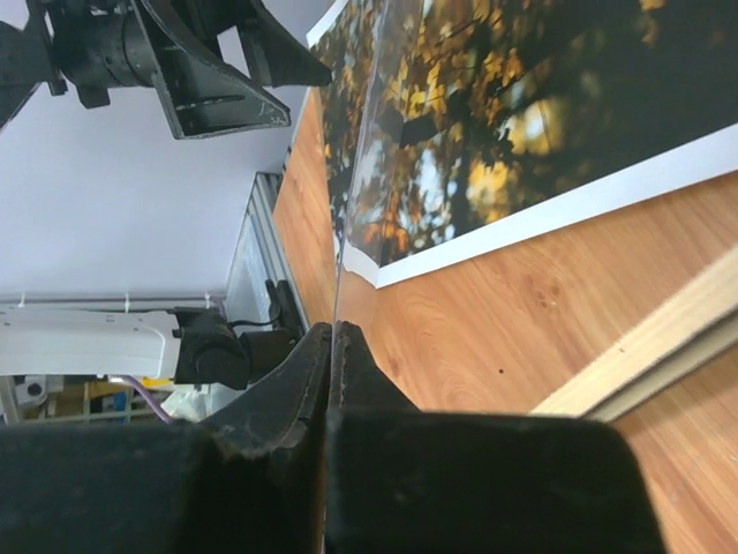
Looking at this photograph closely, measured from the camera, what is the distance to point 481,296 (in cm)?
32.8

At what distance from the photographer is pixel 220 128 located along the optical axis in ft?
1.155

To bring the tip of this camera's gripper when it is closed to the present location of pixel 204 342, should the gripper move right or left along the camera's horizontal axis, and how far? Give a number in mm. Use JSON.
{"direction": "left", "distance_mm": 161}

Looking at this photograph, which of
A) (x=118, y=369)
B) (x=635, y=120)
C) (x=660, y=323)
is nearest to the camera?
(x=660, y=323)

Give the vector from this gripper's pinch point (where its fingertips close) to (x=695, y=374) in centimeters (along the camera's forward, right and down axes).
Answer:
(6.3, 14.9, 2.4)

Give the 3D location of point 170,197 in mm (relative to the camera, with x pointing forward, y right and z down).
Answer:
(747, -306, -122)

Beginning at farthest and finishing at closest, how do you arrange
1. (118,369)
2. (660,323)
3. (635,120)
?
(118,369), (635,120), (660,323)

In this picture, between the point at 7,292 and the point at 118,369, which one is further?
the point at 7,292

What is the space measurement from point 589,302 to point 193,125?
28.8 cm

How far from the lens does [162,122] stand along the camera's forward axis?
2.143 ft

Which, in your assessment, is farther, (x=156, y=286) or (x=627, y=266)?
(x=156, y=286)

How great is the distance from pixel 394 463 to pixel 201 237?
848 millimetres

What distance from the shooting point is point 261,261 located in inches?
28.77

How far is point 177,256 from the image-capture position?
2.752 feet

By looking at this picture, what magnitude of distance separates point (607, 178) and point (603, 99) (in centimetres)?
3.7

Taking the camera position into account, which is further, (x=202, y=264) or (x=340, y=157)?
(x=202, y=264)

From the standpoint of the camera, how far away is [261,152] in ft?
2.434

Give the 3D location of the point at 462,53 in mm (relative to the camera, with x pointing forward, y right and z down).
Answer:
(325, 61, -147)

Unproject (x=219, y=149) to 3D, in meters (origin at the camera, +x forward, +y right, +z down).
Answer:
(0.713, -0.219, -0.186)

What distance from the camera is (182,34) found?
31.6cm

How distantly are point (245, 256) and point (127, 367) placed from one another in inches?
13.50

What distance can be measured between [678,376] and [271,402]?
17.1cm

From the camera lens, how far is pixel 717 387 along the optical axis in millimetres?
205

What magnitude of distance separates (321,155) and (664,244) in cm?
39.9

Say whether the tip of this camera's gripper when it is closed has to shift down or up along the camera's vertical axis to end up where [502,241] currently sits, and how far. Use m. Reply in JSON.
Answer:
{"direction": "up", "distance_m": 0.038}

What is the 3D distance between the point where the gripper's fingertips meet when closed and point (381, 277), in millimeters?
280

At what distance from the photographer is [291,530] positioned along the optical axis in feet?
0.219
